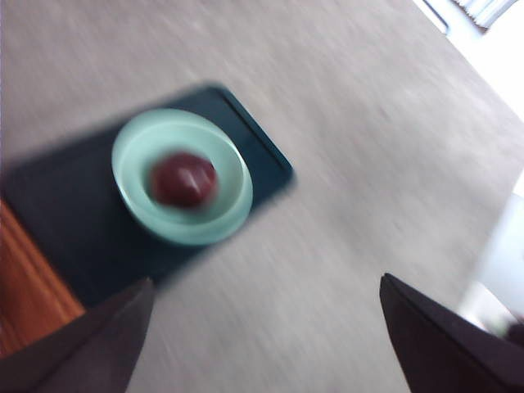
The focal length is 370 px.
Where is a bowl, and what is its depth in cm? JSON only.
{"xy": [159, 133], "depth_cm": 36.4}
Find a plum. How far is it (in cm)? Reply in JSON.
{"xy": [182, 179], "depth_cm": 34.8}
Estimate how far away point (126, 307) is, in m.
0.102
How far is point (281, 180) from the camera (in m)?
0.446
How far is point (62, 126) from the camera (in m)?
0.366
